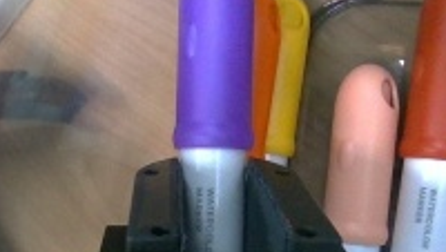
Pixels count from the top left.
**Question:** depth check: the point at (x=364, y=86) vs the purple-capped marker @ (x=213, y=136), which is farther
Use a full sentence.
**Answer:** In this photo, of the point at (x=364, y=86) and the purple-capped marker @ (x=213, y=136), the more distant one is the point at (x=364, y=86).

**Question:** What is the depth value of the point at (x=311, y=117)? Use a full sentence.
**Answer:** The camera is separated from the point at (x=311, y=117) by 15.7 centimetres.

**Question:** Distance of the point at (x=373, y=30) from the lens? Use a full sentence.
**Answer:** The camera sees the point at (x=373, y=30) at a depth of 15.6 centimetres.

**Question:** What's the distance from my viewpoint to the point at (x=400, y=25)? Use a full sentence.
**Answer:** The depth of the point at (x=400, y=25) is 15.3 centimetres.

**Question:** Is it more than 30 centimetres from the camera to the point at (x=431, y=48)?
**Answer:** no

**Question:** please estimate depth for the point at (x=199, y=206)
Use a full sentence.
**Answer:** The point at (x=199, y=206) is at a depth of 10.3 centimetres.

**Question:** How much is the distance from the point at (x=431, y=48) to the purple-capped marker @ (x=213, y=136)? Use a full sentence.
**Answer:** As the crow flies, the point at (x=431, y=48) to the purple-capped marker @ (x=213, y=136) is 6.5 centimetres.

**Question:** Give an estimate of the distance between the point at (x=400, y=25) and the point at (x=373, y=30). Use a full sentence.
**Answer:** Taking depth into account, the point at (x=400, y=25) and the point at (x=373, y=30) are 0.7 centimetres apart.

